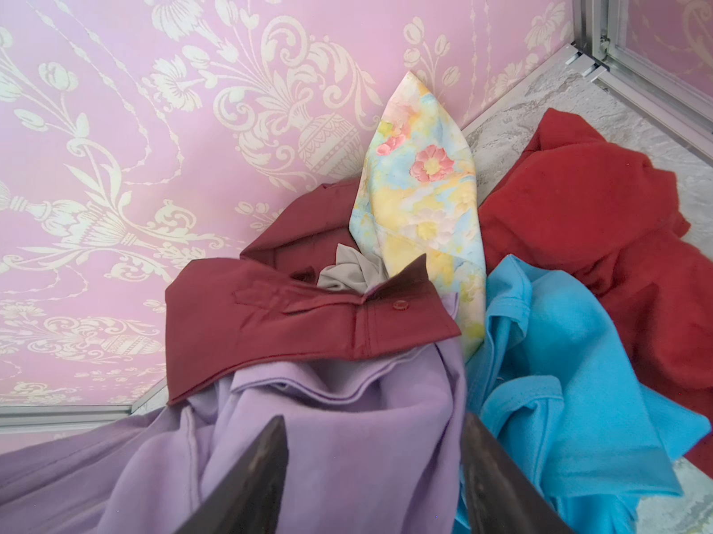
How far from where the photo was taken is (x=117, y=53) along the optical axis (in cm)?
26.7

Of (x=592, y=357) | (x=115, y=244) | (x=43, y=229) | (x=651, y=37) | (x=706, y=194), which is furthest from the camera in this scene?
(x=115, y=244)

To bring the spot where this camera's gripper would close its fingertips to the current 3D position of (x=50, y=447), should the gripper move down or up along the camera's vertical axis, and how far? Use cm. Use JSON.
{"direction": "down", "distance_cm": 5.2}

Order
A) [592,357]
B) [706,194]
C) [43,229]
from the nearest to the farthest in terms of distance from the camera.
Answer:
[592,357], [706,194], [43,229]

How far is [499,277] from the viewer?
0.227 meters

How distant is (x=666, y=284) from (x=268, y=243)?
384mm

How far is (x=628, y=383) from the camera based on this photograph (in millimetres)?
146

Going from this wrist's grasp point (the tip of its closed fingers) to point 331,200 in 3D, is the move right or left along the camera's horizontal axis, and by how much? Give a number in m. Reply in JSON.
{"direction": "left", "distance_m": 0.035}

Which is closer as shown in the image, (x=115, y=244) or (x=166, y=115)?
(x=166, y=115)

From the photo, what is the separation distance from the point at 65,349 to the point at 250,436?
2.111 feet

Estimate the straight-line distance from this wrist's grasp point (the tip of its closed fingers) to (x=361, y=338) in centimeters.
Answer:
8.8

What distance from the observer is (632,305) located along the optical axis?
0.636 ft

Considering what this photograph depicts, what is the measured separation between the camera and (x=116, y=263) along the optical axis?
0.450 metres

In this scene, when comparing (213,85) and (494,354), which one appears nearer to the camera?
(494,354)

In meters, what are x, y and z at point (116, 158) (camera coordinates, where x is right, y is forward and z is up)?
(-0.260, 0.336, 0.111)

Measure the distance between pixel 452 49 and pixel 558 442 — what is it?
37.0cm

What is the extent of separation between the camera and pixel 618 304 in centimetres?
19.7

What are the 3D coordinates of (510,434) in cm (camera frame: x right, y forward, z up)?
(9.2, 17.6, -9.4)

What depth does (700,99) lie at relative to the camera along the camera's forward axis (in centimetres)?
28.5

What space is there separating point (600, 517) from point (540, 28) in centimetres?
44.7

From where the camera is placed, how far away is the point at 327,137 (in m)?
0.379

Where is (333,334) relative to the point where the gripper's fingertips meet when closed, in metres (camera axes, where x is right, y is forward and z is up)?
(-0.017, 0.092, 0.009)

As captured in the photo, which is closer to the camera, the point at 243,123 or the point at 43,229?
the point at 243,123

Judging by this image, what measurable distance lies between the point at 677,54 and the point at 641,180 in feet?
0.764

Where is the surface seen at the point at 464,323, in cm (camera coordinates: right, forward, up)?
(9.0, 24.4, -4.3)

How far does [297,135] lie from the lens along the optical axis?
0.367m

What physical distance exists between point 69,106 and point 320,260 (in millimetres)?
274
